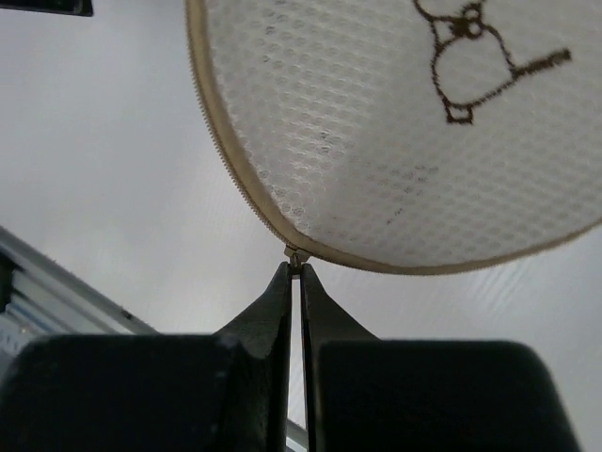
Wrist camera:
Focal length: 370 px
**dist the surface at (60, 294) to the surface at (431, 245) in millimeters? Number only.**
359

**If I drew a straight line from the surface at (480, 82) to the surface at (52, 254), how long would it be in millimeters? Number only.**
373

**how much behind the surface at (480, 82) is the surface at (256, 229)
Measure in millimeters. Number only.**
149

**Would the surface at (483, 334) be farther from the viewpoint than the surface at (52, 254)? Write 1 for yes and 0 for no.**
0

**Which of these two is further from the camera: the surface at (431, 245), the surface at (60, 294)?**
surface at (60, 294)

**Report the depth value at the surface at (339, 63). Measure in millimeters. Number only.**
104

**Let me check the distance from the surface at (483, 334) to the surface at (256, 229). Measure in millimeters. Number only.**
158

